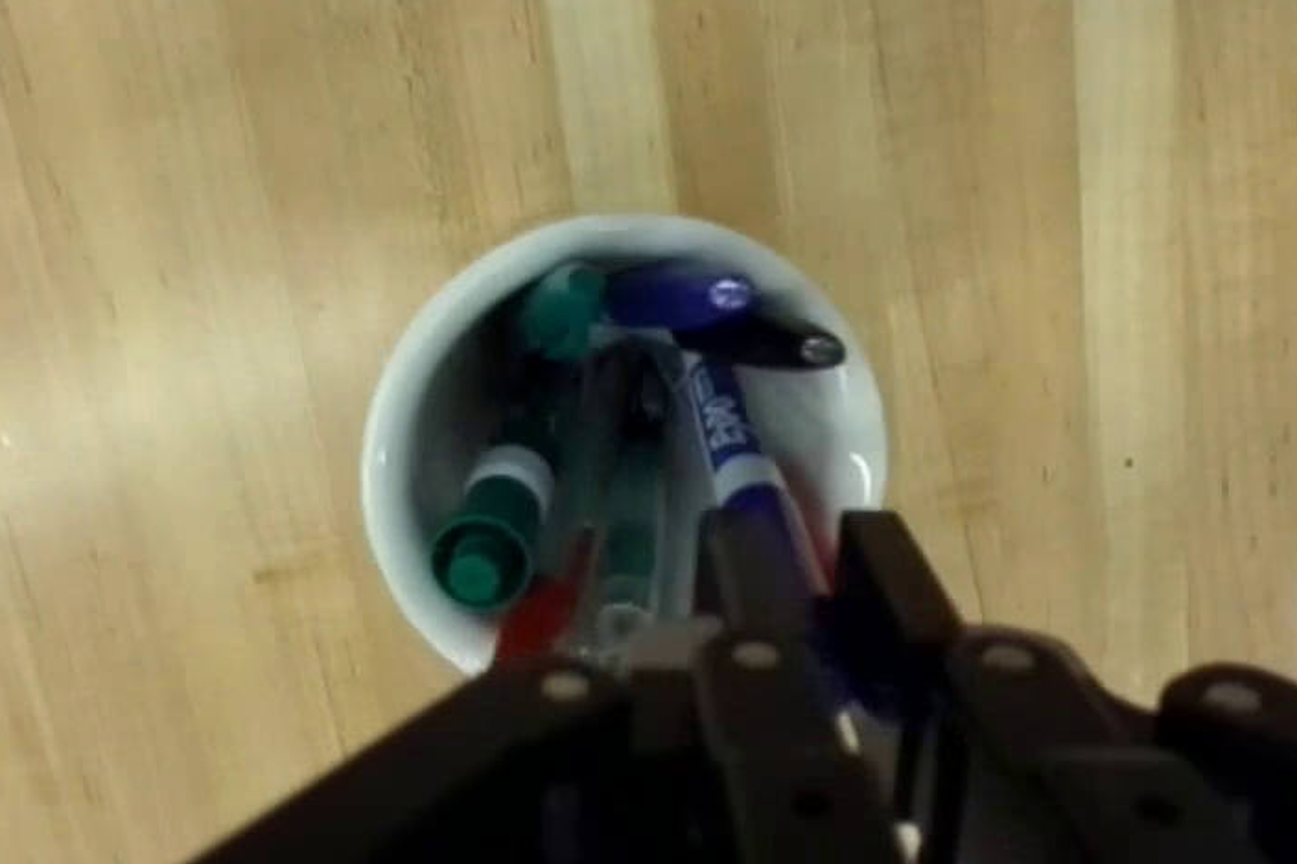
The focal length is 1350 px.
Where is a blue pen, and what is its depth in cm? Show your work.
Position in the image: (671, 297)
Opposite edges: (603, 296), (756, 296)
Apparent span = 756 - 603 = 153 px
Actual span ~ 2.6 cm
Depth = focal length * actual span / apparent span = 1350 * 2.6 / 153 = 22.9 cm
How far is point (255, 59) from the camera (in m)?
0.339
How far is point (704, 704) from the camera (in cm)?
12.2
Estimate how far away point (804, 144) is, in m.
0.351
